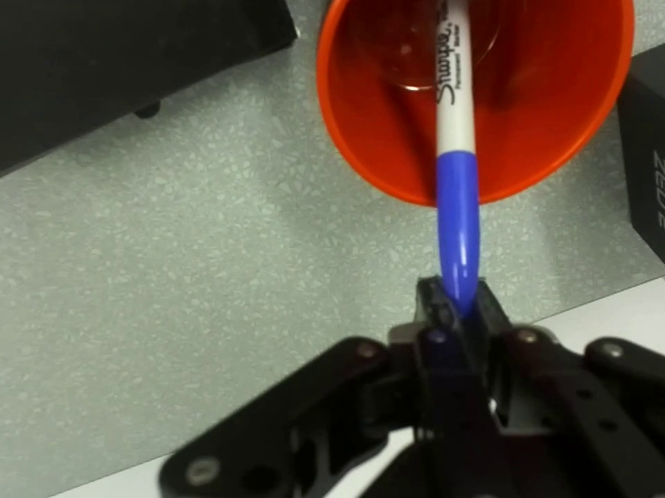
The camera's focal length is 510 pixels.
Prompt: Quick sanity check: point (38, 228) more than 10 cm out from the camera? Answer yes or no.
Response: yes

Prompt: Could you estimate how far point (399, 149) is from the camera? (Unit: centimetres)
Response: ~18.3 cm

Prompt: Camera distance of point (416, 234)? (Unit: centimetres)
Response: ~28.1 cm

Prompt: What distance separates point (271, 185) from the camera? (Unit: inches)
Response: ~10.2 in

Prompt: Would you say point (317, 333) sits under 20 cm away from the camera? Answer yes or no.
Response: no

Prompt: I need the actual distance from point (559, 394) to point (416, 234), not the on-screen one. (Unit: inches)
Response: ~7.4 in

